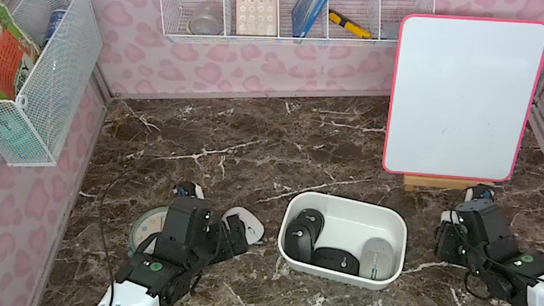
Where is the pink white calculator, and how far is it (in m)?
(256, 1), 0.966 m
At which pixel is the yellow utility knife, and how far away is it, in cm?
(354, 28), 99.8 cm
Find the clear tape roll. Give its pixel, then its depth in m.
(201, 25), 0.992 m
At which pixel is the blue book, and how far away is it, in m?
(308, 8), 0.927 m
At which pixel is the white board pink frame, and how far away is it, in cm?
(462, 98), 92.7 cm
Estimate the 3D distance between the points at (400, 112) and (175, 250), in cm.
53.2
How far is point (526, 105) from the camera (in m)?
0.916
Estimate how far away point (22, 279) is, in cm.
91.9
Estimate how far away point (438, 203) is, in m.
1.015
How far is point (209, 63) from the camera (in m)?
1.196
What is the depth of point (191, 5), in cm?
102.3
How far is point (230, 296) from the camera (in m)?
0.889
